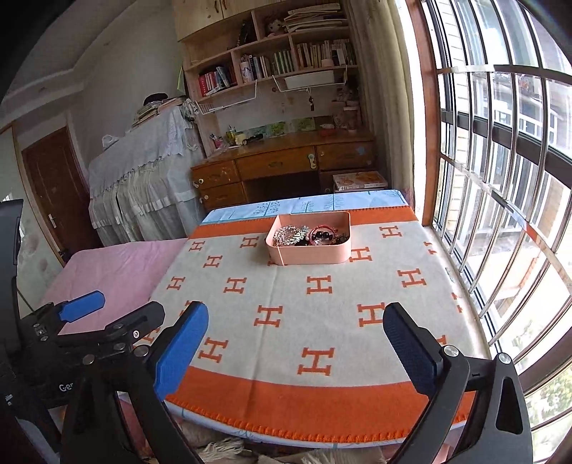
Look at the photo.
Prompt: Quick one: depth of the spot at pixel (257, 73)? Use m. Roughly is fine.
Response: Depth: 1.23 m.

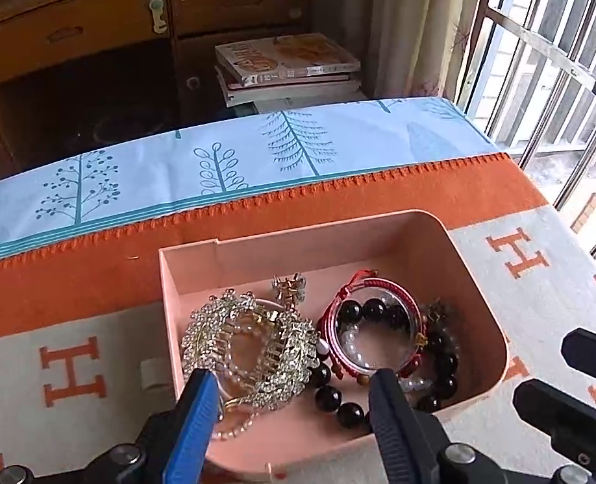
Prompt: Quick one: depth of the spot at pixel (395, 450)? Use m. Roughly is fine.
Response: Depth: 0.08 m.

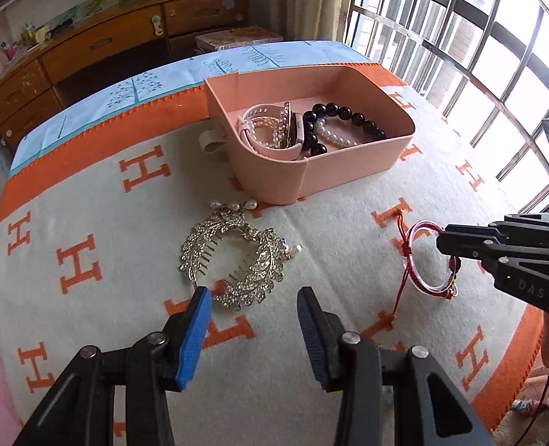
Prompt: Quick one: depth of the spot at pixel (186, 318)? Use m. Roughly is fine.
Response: Depth: 0.09 m.

